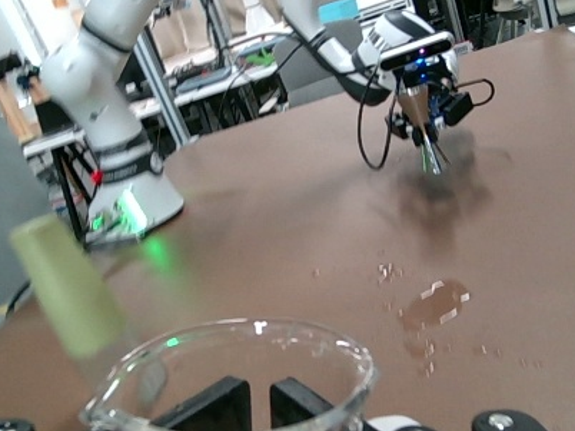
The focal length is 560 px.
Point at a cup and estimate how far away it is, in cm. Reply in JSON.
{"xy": [232, 420], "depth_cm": 13.5}
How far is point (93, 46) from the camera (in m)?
1.014
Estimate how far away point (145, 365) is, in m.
0.164
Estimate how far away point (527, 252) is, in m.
0.635
